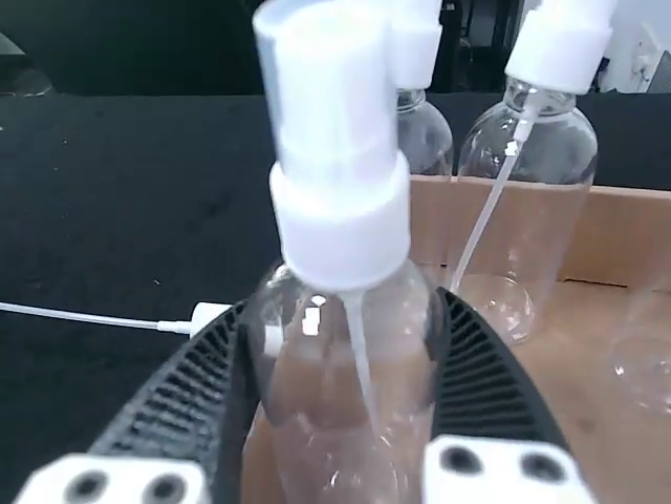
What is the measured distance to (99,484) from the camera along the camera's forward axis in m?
0.074

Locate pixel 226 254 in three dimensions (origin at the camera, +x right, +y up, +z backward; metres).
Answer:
(-0.055, -0.004, -0.256)

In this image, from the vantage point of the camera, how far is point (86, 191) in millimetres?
313

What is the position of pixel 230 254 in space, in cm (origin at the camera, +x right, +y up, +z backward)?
(-5.4, -0.4, -25.6)

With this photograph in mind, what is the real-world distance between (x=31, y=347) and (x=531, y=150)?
23.0 centimetres

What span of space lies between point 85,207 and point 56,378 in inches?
4.97

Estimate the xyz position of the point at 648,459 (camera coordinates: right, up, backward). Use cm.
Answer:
(10.9, -7.2, -16.2)

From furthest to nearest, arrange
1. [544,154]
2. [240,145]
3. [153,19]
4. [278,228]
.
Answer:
[153,19] → [240,145] → [278,228] → [544,154]

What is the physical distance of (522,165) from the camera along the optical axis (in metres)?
0.147

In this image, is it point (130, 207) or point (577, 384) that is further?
point (130, 207)

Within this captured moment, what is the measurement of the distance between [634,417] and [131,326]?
214mm

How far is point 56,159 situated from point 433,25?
31.2cm

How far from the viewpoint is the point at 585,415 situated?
0.175m

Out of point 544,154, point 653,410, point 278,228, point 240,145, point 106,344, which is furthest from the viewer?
point 240,145

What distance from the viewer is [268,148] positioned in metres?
0.329

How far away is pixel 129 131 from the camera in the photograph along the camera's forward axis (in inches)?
14.43

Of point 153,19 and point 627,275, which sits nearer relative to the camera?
point 627,275

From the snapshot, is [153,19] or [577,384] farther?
[153,19]

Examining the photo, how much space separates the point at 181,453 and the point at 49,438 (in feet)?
0.476

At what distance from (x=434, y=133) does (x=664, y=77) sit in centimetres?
127.2

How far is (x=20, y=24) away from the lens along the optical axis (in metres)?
0.569

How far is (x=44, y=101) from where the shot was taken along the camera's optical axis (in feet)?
1.398

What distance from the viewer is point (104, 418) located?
0.195 m
